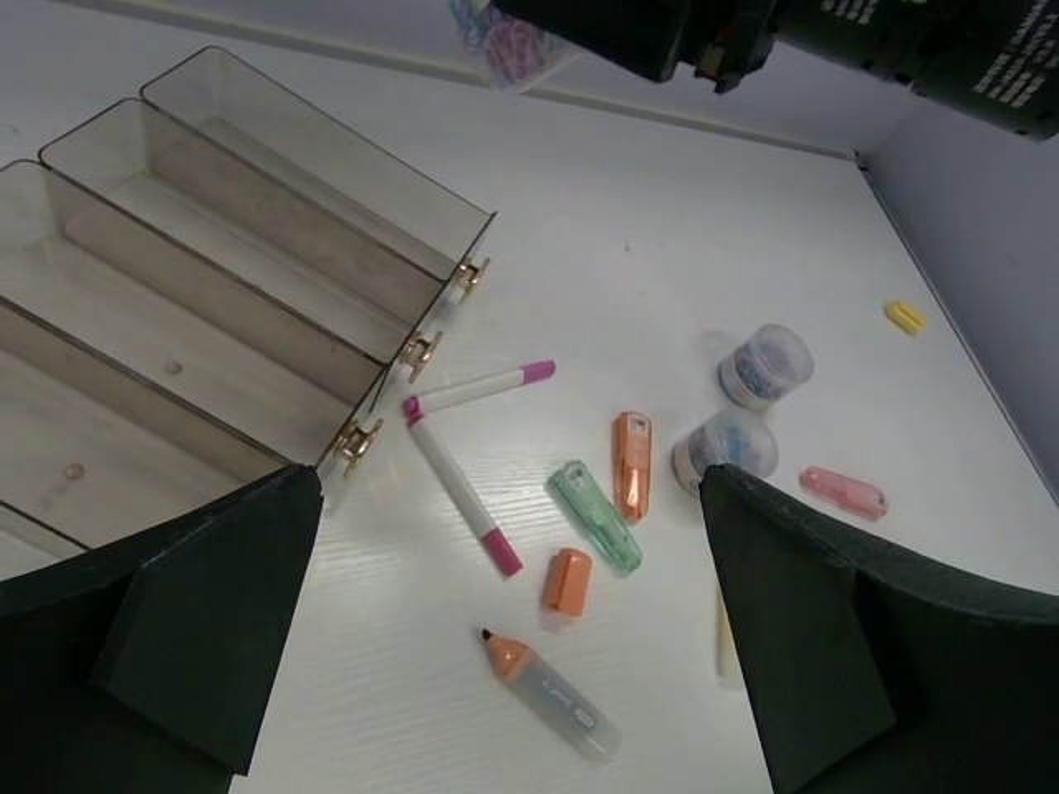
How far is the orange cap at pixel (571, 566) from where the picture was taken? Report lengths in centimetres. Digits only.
41.2

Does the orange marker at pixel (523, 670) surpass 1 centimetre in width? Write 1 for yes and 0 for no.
1

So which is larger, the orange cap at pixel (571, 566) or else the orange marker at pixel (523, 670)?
orange marker

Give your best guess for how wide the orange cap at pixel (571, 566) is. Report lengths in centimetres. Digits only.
2.6

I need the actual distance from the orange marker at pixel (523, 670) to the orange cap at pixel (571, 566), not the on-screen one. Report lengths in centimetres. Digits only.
7.1

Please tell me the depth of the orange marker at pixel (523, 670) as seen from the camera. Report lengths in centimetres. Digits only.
37.2

